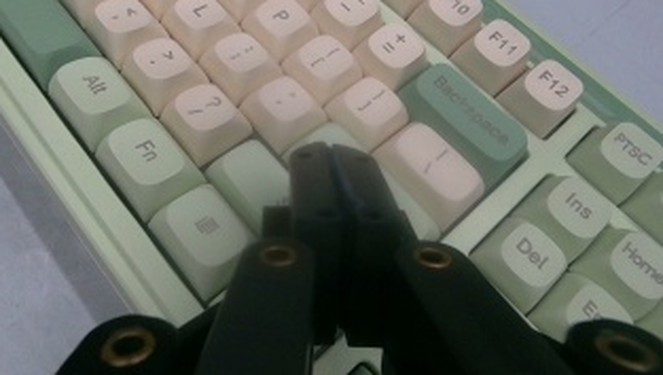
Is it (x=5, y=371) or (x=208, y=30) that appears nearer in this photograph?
(x=5, y=371)

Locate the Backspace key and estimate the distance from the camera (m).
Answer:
(464,119), 0.128 m

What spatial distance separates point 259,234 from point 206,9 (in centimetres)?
7.0

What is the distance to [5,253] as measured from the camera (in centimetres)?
11.1

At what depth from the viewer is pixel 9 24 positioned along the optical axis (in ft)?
0.37

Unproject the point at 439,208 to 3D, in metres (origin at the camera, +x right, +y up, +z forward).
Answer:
(0.027, -0.005, 0.118)

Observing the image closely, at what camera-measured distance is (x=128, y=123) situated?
0.347 ft

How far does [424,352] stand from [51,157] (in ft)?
0.31

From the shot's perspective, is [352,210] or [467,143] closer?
[352,210]

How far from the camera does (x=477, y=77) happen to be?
5.58 inches

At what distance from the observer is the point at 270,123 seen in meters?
0.12

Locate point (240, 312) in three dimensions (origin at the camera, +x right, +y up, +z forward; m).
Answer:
(-0.012, -0.017, 0.061)

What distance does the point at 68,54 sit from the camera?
0.368 ft

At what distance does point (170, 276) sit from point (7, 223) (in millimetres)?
54

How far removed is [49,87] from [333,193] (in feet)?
0.27

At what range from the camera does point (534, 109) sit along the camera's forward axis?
136 millimetres

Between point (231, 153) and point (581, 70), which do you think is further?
point (581, 70)

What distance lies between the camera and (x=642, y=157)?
131 mm
